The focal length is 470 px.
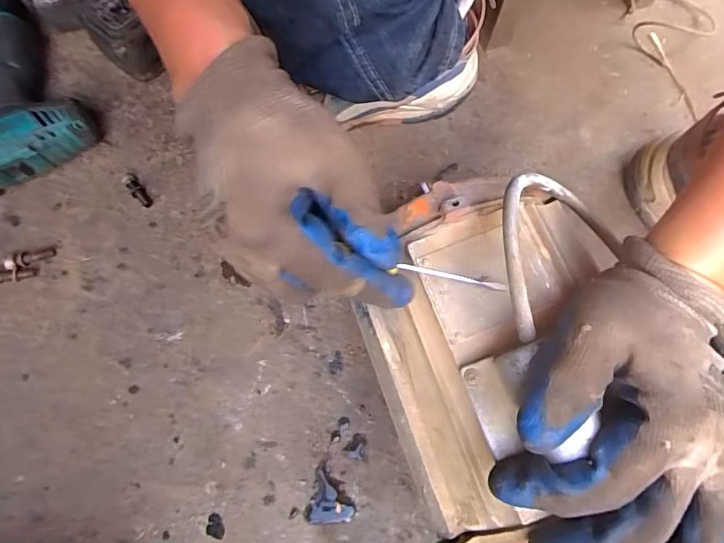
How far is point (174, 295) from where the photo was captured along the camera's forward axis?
42.8 centimetres

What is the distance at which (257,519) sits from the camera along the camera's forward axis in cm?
37.9

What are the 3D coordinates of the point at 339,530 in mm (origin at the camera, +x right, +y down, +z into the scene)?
(-16, 200, 376)

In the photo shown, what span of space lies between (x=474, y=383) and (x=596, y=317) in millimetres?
71

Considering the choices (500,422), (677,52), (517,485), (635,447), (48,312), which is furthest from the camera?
(677,52)

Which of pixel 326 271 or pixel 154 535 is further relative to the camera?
pixel 154 535

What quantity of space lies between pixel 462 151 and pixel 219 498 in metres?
0.377

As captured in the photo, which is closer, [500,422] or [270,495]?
[500,422]

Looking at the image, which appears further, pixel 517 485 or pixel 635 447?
pixel 517 485

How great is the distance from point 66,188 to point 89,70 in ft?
0.455

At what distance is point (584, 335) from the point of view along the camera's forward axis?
20.2cm

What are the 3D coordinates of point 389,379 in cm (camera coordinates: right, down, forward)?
(1.7, 6.5, 28.6)

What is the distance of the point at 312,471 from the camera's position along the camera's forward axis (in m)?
0.388

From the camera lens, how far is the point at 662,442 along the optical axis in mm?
193

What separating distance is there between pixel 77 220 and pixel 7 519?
0.246 m

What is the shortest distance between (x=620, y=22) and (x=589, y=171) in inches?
8.16

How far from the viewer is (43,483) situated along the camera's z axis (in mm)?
389

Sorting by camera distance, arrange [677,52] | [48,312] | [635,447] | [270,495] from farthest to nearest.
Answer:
[677,52], [48,312], [270,495], [635,447]

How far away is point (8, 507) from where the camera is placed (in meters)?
0.384

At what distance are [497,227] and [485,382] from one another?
0.089 m

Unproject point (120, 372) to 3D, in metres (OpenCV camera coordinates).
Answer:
(-0.203, 0.084, 0.411)

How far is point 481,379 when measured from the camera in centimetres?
24.7

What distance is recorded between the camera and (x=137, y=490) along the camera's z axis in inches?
15.20
